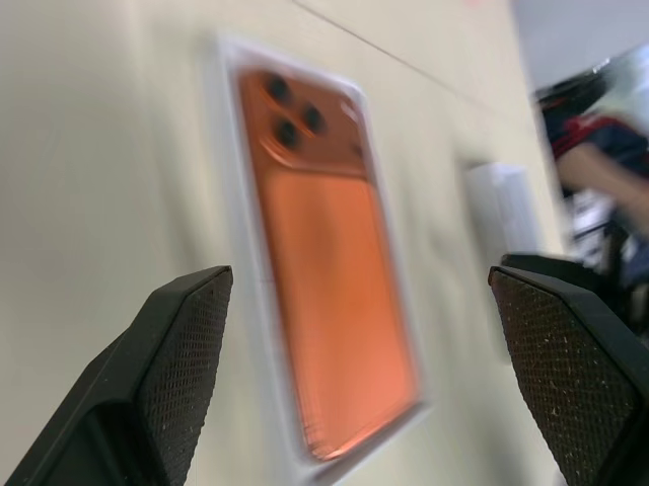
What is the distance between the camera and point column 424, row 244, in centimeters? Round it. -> 30
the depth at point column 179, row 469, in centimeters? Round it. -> 7
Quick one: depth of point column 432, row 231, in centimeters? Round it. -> 31
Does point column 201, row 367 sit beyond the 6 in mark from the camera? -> No
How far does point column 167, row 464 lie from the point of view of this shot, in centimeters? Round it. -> 6
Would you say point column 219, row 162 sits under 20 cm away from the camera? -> Yes
